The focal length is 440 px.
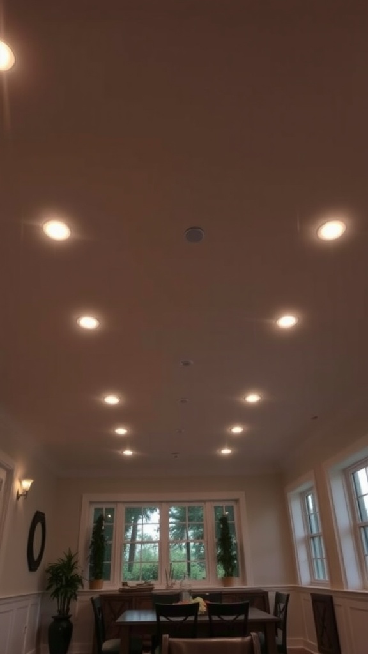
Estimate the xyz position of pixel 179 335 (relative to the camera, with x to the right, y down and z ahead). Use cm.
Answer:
(-4, 7, 346)

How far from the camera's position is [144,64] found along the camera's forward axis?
5.40 ft

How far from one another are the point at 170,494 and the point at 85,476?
1.55m

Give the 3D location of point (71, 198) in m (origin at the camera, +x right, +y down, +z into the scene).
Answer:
(-0.56, -0.64, 2.19)

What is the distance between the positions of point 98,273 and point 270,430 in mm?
4004

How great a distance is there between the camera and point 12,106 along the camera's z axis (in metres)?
1.77

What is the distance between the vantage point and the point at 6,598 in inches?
199

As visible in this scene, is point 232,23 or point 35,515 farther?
point 35,515

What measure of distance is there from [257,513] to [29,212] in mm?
6927

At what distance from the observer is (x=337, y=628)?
5.34 meters

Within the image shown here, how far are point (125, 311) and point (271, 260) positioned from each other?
3.65 feet

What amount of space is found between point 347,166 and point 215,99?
28.5 inches

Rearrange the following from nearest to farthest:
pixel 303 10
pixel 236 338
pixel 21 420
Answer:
pixel 303 10, pixel 236 338, pixel 21 420

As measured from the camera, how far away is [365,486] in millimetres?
5238

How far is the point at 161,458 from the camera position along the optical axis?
7230mm

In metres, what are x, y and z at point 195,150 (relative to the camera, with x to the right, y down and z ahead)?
(0.05, -0.79, 1.96)

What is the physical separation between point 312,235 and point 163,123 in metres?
1.07

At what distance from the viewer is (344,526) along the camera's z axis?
17.7 ft

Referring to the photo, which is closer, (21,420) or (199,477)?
(21,420)

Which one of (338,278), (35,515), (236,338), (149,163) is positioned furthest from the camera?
(35,515)

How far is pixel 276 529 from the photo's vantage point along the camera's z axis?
7523 mm

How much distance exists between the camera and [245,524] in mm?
7535
